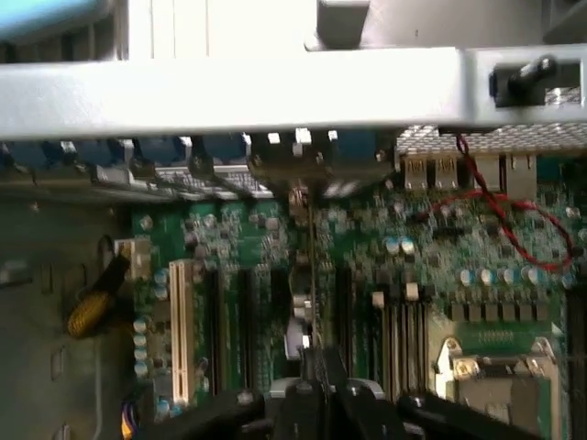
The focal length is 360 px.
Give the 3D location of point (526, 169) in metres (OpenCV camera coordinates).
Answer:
(0.129, -0.030, 0.196)

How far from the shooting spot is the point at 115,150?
11.5 cm

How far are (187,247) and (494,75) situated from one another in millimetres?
198

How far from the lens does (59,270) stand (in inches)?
6.96

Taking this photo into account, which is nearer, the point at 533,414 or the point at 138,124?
the point at 138,124

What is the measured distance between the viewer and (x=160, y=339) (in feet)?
0.765

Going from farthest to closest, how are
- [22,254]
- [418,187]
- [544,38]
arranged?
1. [544,38]
2. [418,187]
3. [22,254]

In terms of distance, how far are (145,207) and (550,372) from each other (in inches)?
10.95

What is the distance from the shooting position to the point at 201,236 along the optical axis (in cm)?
23.3

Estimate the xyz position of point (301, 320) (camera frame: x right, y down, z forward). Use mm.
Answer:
(4, 46, 173)

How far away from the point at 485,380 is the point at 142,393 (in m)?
0.213

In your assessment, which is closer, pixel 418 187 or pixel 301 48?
pixel 418 187

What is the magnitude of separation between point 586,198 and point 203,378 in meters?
0.269

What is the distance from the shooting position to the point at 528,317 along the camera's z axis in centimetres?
21.9

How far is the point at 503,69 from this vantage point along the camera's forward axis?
7.8 cm

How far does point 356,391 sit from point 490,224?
0.168 m

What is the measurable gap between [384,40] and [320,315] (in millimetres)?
189

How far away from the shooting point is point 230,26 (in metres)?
0.250

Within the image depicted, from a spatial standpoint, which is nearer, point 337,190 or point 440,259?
point 337,190

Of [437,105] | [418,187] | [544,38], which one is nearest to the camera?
[437,105]

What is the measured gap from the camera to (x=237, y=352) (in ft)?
0.761

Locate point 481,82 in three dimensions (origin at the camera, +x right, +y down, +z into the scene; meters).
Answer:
(0.042, -0.031, 0.079)

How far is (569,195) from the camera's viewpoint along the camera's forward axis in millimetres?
225
